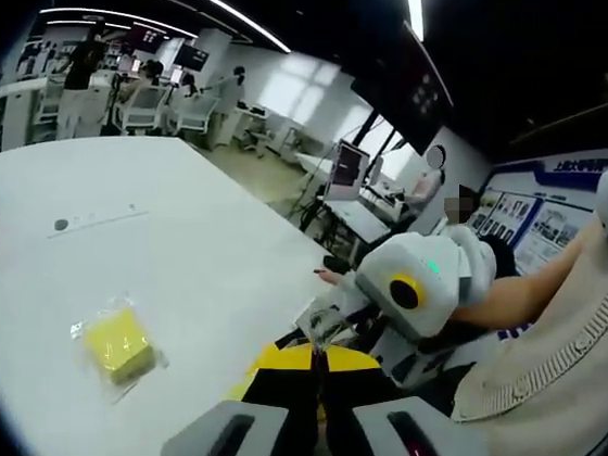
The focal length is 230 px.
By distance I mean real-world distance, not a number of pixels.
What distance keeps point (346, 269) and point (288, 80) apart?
516.3 cm

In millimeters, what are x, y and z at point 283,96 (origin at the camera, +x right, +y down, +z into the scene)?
(-491, -2964, 4568)

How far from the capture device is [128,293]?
30.3 cm

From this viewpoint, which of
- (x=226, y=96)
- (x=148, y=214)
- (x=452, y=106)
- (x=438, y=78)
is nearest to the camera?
(x=148, y=214)

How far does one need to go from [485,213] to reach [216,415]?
12.612ft

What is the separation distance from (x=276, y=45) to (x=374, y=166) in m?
4.99

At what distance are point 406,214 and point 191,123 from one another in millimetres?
2913

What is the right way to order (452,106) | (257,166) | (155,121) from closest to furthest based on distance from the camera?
1. (452,106)
2. (155,121)
3. (257,166)

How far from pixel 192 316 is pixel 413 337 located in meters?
0.35

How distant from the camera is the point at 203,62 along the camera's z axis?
2680 millimetres

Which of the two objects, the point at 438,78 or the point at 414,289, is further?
the point at 438,78

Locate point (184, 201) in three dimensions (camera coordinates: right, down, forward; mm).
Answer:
(-359, -82, 619)

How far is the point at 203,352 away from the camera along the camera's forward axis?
0.30 metres

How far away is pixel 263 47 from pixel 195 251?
6163mm

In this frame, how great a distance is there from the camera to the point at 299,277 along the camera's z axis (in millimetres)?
595

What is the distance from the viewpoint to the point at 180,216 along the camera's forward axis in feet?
1.82

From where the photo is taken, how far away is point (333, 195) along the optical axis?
914mm

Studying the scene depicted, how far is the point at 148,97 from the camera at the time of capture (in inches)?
72.36

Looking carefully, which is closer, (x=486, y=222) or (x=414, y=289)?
(x=414, y=289)

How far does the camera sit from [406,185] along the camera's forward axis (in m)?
4.13

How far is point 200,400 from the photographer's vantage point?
9.09 inches

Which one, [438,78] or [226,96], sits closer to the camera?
[438,78]

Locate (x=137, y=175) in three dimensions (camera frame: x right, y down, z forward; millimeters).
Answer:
(-543, -176, 590)
